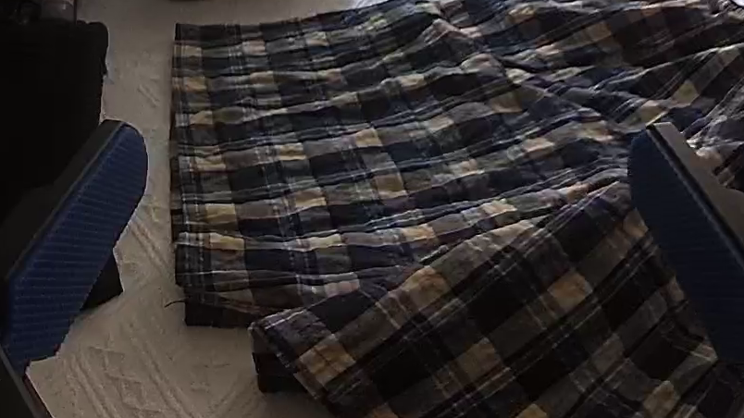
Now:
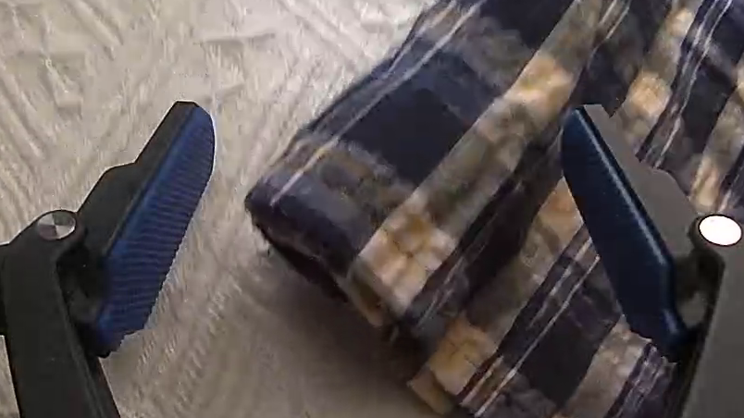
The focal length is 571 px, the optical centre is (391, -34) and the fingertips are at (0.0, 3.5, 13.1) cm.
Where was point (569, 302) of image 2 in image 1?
[466, 413]
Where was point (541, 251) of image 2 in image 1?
[452, 380]
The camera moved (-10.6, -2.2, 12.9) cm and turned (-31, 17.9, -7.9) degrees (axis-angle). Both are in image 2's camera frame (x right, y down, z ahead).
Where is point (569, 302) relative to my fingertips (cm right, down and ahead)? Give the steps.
In image 1: (466, 413)
Lens distortion: too large to triangulate
Depth ≈ 11.1 cm
Right of the camera ≈ 4.1 cm
Down from the camera ≈ 7.8 cm
From the fingertips = (right, down, depth) − fingertips = (4.1, 7.8, 11.1) − (0.0, 3.5, 13.1) = (4.1, 4.3, -2.0) cm
Between the fingers? no
